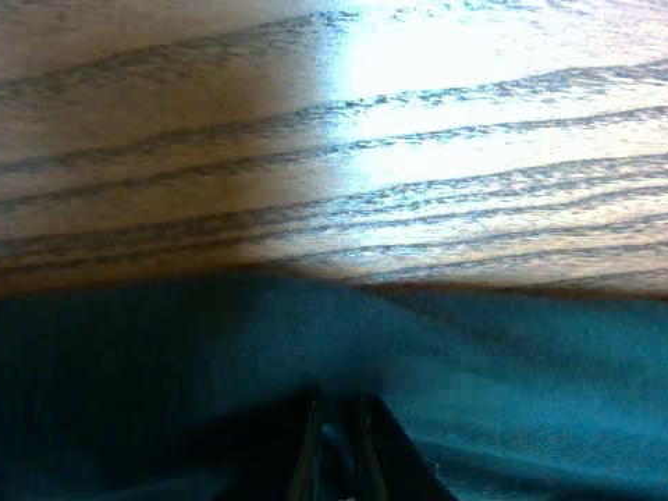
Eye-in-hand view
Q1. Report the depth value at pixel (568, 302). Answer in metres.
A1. Approx. 0.101 metres.

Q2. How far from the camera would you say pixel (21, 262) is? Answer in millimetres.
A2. Approx. 81 millimetres.

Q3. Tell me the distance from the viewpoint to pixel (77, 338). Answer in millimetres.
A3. Approx. 85 millimetres.

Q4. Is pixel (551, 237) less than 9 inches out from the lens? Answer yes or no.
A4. Yes.

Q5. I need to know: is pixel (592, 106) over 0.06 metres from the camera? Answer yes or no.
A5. Yes.

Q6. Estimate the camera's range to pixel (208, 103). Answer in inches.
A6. Approx. 3.1 inches.

